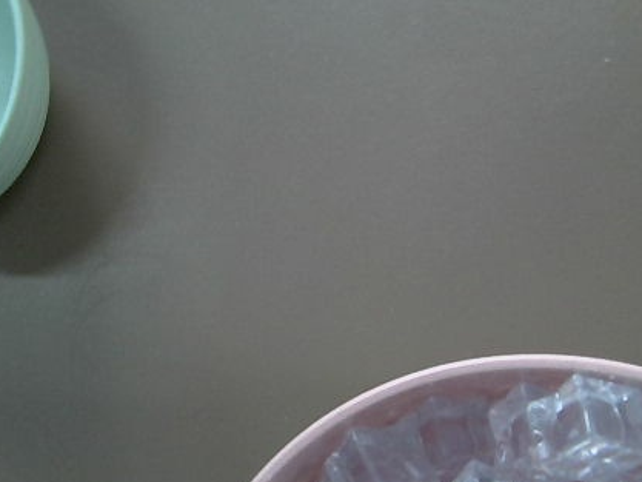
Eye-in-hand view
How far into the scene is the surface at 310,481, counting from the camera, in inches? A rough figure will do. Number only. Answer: 8
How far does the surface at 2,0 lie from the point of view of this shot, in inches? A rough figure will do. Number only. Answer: 12
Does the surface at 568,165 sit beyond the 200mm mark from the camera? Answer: Yes
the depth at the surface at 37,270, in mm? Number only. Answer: 320
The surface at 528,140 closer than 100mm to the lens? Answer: No
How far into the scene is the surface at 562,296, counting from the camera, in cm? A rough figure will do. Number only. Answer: 28
